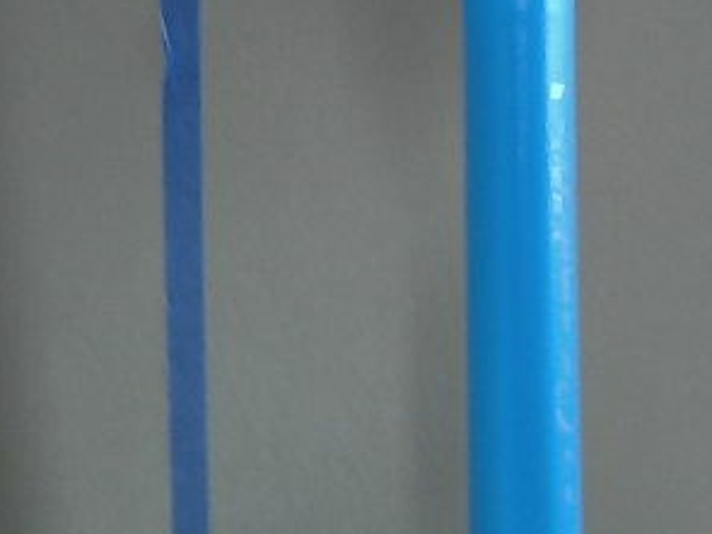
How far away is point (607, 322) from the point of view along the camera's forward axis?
31.8 centimetres

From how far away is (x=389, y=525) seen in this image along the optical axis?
328 millimetres

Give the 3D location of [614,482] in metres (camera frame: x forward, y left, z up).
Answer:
(0.331, -0.076, -0.063)

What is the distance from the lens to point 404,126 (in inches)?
11.78

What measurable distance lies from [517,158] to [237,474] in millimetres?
205

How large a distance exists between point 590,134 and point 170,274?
0.396 feet

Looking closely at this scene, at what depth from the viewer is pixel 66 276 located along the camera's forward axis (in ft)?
0.990

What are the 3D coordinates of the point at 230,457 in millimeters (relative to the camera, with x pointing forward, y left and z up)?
(319, 34, -52)

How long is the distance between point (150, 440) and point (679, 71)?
178 mm

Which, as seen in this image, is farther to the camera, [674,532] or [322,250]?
[674,532]

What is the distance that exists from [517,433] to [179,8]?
7.20 inches

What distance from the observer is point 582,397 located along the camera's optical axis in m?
0.323

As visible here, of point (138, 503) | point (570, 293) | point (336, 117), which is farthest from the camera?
point (138, 503)

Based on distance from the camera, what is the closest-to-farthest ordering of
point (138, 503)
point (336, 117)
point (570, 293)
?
point (570, 293) → point (336, 117) → point (138, 503)

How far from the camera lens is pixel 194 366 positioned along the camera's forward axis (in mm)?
311

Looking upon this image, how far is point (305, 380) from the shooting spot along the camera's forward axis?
315 millimetres

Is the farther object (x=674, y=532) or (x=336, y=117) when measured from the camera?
(x=674, y=532)

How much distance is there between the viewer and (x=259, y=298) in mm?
308

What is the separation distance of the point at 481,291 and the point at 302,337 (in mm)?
175

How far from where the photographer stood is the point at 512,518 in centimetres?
14.1

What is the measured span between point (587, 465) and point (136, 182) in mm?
152

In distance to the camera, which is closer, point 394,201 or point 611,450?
point 394,201

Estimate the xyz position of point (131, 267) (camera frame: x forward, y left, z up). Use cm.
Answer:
(30.3, 5.9, 0.0)
